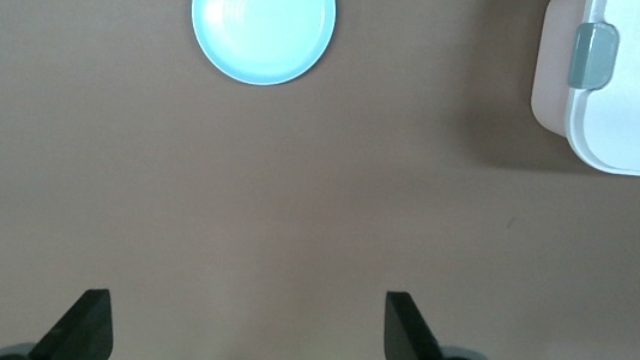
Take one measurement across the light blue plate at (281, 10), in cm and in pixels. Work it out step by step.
Physical size ≈ 18.4 cm
Endpoints: (192, 10), (334, 10)
Apparent size = 334 - 192 = 142 px
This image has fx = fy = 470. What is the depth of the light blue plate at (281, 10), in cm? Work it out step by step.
Distance = focal length · physical size / apparent size = 470 · 18.4 / 142 = 60.9 cm
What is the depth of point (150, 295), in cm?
70.6
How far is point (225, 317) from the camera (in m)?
0.709
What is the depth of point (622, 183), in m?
0.643
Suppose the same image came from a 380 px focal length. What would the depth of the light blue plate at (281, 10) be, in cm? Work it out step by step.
Distance = focal length · physical size / apparent size = 380 · 18.4 / 142 = 49.2 cm
